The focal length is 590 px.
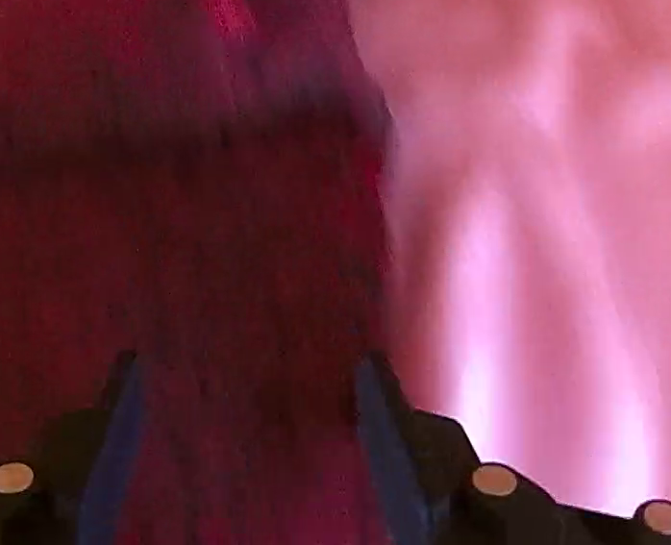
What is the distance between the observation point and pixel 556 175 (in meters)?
0.171

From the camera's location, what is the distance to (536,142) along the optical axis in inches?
7.01

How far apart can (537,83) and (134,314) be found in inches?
6.06

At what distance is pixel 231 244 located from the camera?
17.0 centimetres

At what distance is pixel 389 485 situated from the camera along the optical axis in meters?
0.095

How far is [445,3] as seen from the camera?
22.6 centimetres

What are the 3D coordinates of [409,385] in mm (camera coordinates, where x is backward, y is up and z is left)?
(-145, -28, -19)

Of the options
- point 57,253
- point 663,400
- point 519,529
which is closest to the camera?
point 519,529

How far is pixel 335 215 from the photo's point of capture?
0.167 metres

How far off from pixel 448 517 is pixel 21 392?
5.57 inches

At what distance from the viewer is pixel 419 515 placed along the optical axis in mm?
80

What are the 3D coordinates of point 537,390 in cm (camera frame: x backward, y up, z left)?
(-14.2, -3.0, -5.2)

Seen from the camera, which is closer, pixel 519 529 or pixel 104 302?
pixel 519 529

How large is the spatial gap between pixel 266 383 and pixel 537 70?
14.2 centimetres

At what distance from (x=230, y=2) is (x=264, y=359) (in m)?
0.114

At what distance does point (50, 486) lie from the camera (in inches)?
2.91

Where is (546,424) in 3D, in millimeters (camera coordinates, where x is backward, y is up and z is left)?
(-137, -38, -53)

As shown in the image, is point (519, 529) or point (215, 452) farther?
point (215, 452)

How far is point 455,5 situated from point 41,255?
0.189 meters

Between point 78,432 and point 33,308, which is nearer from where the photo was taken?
point 78,432

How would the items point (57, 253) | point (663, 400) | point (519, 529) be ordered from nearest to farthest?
point (519, 529), point (663, 400), point (57, 253)

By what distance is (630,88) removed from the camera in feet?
0.594

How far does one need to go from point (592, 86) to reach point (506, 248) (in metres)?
0.075
